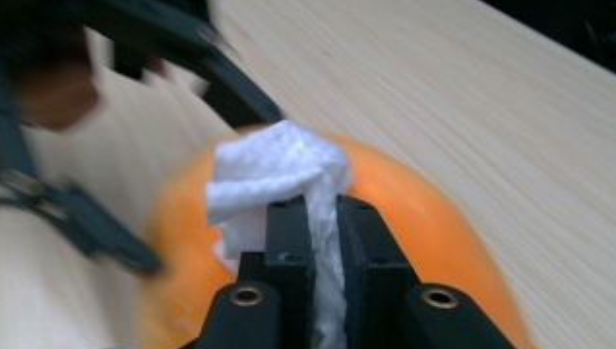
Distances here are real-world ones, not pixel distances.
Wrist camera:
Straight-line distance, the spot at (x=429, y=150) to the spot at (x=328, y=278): 25.6 centimeters.
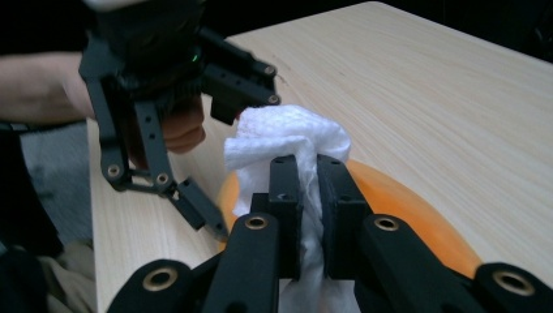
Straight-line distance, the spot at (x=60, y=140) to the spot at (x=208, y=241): 159.3 centimeters.
